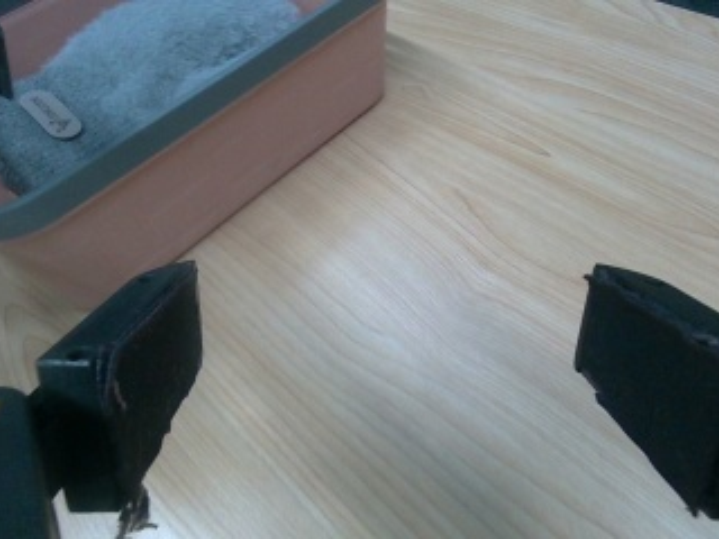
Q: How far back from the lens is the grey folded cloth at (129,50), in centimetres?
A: about 26.5 cm
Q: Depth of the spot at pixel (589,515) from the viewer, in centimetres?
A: about 18.8 cm
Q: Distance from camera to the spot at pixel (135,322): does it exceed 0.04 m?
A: yes
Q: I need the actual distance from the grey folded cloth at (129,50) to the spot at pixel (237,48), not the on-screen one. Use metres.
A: about 0.061 m
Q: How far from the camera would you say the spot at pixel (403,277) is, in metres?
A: about 0.255 m
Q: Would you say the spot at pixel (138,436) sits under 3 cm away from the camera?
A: no
